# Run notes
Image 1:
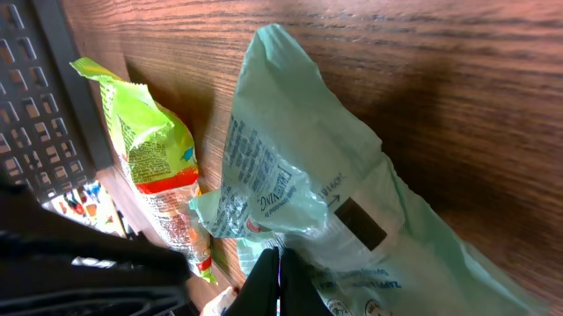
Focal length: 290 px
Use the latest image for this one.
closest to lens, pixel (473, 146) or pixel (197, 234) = pixel (473, 146)
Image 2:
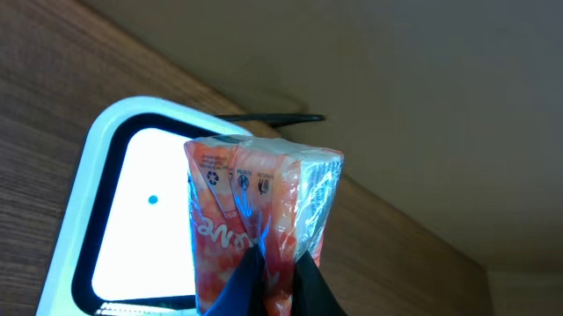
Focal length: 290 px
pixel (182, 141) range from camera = 13.2 centimetres
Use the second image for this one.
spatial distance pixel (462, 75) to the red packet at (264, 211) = 19.1 centimetres
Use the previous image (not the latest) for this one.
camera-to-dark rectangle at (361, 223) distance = 6.6 centimetres
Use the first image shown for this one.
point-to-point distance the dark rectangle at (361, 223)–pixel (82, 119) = 48.2 centimetres
